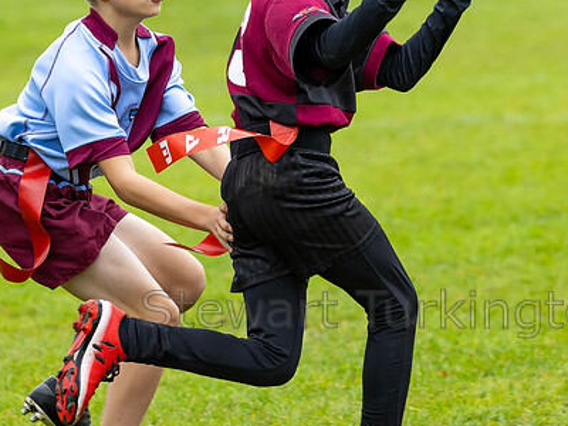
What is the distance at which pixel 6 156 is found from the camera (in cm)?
860

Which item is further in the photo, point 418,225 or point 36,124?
point 418,225

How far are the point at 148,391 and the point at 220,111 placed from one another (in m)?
12.7

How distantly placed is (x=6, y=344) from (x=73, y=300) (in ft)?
4.60

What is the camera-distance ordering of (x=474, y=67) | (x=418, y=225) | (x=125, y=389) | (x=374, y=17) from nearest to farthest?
(x=374, y=17) → (x=125, y=389) → (x=418, y=225) → (x=474, y=67)

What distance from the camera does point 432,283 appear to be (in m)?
13.2

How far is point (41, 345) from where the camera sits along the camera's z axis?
1183 centimetres

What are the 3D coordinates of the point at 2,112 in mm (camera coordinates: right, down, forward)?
(-924, -329, 8614)

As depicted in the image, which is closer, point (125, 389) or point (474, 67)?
point (125, 389)

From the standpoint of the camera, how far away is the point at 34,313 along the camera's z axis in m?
12.8

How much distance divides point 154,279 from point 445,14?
4.97ft

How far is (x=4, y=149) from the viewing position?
8.61m

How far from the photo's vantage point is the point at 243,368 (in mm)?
8005

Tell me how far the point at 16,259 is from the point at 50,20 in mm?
20636

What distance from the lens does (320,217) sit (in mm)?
8050

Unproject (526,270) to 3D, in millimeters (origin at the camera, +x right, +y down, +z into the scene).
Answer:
(1248, 297, 13463)

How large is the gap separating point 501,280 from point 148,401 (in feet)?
15.5

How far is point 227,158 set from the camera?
8.86m

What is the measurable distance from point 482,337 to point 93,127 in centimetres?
400

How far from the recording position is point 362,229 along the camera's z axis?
8.16 meters

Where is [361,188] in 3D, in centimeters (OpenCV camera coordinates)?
(50, -16, 1695)

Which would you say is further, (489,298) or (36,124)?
(489,298)

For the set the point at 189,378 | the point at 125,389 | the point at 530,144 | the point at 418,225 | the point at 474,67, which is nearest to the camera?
the point at 125,389
